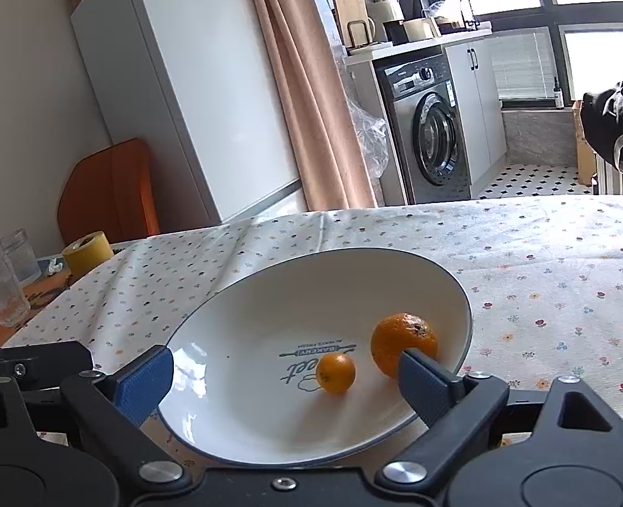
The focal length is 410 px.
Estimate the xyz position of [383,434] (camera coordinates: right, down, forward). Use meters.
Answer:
(0.032, 0.079, 0.170)

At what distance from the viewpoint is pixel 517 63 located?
225.6 centimetres

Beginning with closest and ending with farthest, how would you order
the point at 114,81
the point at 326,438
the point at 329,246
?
the point at 326,438
the point at 329,246
the point at 114,81

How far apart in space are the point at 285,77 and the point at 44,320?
3.228 ft

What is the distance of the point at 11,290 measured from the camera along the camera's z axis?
497mm

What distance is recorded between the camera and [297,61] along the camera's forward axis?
45.66 inches

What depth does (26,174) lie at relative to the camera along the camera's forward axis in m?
1.144

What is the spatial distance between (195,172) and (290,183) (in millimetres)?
322

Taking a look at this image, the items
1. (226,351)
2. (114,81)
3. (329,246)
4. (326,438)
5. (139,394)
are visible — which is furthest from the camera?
(114,81)

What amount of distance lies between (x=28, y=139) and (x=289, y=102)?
896mm

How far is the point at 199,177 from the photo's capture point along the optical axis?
106.8 cm

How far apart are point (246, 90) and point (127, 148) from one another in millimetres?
416

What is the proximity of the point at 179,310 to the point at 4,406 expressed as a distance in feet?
1.143

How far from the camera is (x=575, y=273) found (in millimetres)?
275

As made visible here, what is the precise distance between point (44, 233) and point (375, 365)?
4.474 ft

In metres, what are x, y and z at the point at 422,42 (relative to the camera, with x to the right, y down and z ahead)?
(0.516, -0.955, 1.672)

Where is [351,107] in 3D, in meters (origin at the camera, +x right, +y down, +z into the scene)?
(0.147, -0.520, 1.421)

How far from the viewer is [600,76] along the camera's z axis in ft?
6.265

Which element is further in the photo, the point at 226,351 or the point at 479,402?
the point at 226,351

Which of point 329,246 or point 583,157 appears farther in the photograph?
point 583,157

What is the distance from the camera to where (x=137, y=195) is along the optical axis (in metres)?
1.097

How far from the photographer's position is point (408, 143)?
1674mm

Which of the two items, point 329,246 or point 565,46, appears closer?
point 329,246
